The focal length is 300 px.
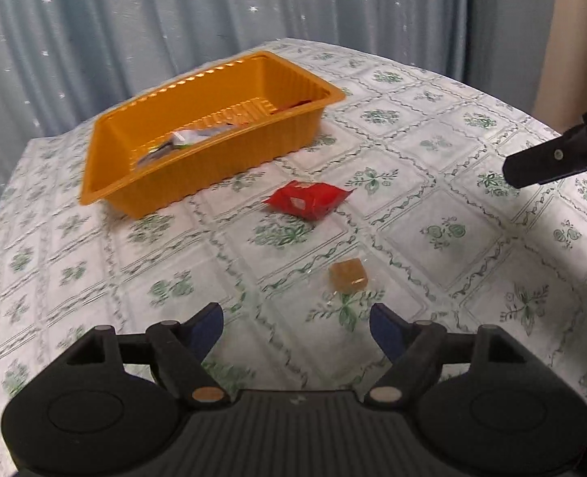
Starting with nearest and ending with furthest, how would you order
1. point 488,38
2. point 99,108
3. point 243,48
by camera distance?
point 99,108, point 243,48, point 488,38

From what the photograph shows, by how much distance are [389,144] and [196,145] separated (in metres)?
0.201

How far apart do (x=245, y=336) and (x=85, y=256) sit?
7.99 inches

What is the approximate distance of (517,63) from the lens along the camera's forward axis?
32.88 inches

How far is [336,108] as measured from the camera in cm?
37.7

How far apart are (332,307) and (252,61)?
1.190ft

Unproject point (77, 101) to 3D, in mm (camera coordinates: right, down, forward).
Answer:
(-558, -349, 573)

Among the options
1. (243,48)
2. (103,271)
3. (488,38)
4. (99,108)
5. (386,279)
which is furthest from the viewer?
(488,38)

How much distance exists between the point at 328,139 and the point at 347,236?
0.146 meters

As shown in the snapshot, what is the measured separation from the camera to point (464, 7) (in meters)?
0.848

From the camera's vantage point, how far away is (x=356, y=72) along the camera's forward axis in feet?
1.488

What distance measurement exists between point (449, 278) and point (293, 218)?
13.4 centimetres

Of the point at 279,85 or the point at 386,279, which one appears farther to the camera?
the point at 279,85

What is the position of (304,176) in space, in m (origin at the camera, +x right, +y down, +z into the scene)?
(0.010, -0.060, 0.290)

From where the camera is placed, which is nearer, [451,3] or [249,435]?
[249,435]

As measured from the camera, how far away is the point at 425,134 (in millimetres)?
313

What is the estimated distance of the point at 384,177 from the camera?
10.73 inches

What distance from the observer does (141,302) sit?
0.713ft

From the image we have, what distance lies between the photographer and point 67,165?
16.12 inches

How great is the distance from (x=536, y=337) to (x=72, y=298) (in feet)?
1.258

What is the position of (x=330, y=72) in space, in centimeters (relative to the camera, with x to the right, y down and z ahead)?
(6.4, -28.9, 46.9)

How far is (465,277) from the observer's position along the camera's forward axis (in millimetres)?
191

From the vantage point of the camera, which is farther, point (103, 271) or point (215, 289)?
point (103, 271)
